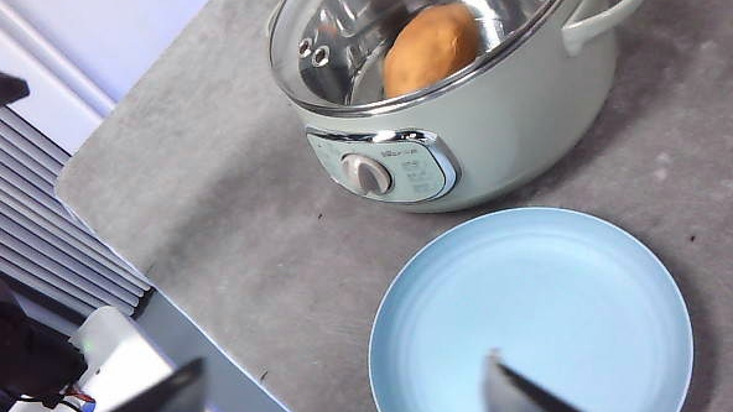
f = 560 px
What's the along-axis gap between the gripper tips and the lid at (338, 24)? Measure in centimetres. 39.3 cm
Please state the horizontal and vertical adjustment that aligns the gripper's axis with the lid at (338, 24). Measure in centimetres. left 0.6 cm and up 9.0 cm
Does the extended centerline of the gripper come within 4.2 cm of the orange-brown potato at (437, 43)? no
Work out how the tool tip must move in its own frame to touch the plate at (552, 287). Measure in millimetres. right 142 mm, down 81 mm and forward 236 mm
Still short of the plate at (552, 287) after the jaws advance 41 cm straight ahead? no
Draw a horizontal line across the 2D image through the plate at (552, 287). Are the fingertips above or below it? below
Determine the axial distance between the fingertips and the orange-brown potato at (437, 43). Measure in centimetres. 33.2 cm
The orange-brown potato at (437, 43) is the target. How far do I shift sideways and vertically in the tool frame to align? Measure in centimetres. right 6.9 cm and up 7.5 cm
